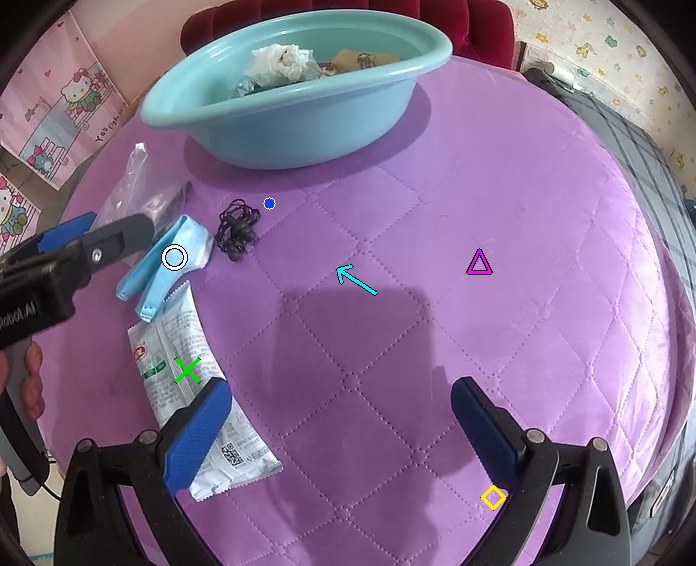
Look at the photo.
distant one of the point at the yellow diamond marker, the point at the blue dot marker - The point at the blue dot marker.
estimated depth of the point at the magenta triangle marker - 159 mm.
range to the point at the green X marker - 144 mm.
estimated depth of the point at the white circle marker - 151 mm.
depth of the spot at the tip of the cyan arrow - 170 mm.
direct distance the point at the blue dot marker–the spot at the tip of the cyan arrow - 81 mm.
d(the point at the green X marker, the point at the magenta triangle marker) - 201 mm.
